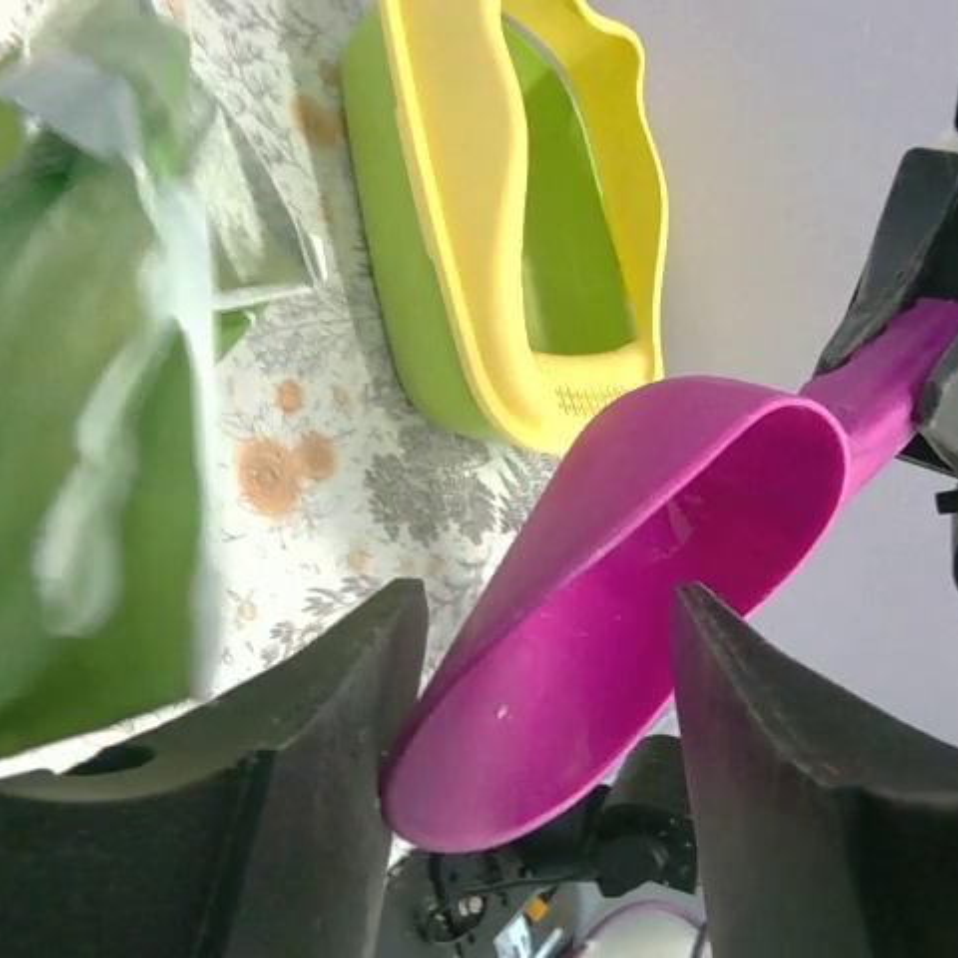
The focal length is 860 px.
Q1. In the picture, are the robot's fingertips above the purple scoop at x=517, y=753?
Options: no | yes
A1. yes

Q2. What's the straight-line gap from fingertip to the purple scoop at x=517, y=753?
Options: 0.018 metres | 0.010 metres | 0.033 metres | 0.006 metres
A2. 0.033 metres

